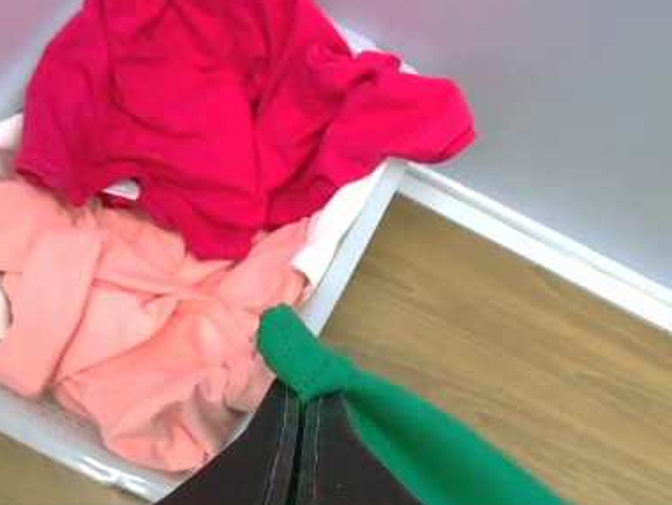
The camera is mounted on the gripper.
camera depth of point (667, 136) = 18 inches.
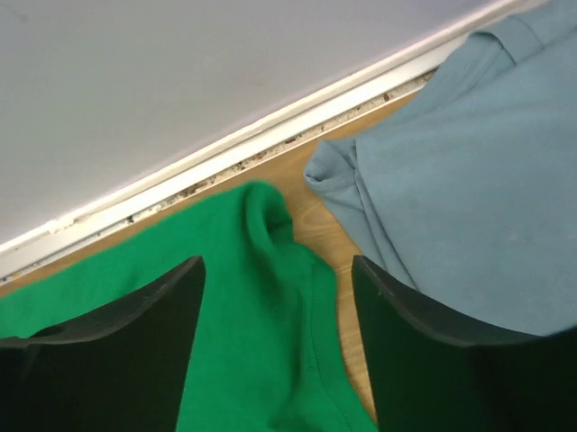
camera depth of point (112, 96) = 9 inches.
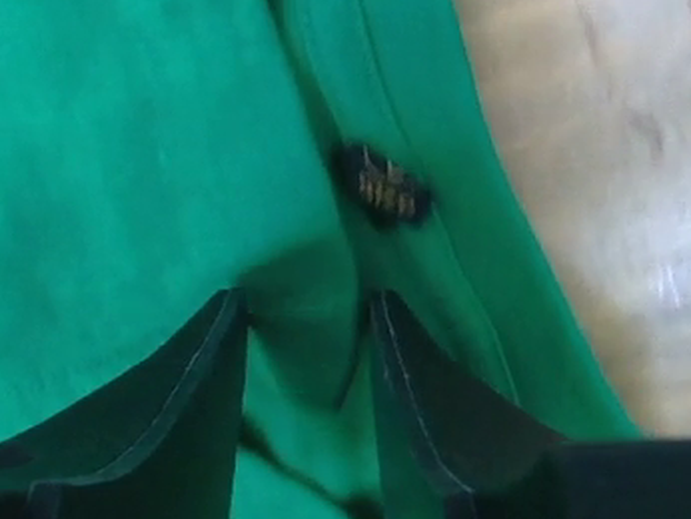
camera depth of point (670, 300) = 6 inches.
